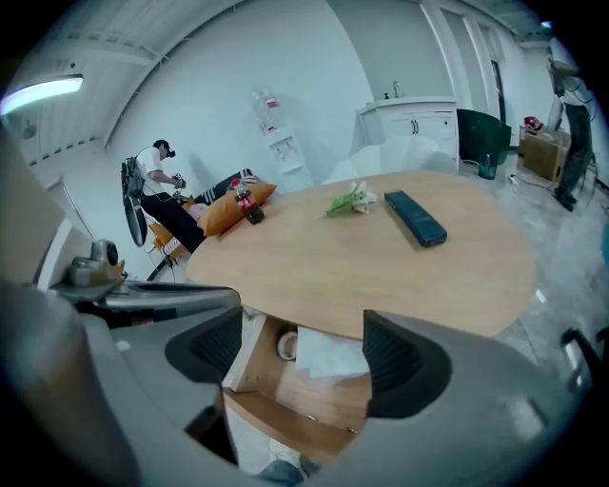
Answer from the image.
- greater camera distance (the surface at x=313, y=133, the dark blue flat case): surface at x=313, y=133
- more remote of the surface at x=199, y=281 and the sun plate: can't see any sun plate
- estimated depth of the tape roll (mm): 236
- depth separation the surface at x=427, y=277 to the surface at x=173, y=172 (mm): 1407
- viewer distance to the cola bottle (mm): 434
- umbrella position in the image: not visible
